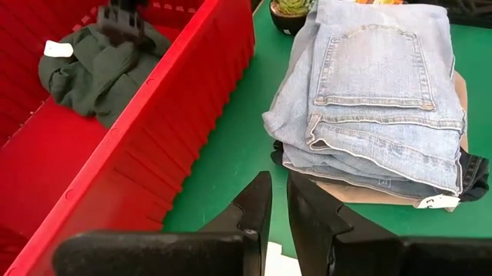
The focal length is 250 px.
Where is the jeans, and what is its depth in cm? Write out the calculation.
Location: (364, 116)
Opposite edges: (277, 93), (459, 103)
Size in pixels = √((459 - 277)² + (103 - 93)²) = 182 px
Physical size ≈ 23.3 cm
Depth = focal length × physical size / size in pixels = 250 × 23.3 / 182 = 32.0 cm
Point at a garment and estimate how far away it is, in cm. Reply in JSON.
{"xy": [93, 80], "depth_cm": 46.7}
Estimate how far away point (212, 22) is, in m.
0.324
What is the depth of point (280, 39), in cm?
56.7
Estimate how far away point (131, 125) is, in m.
0.239
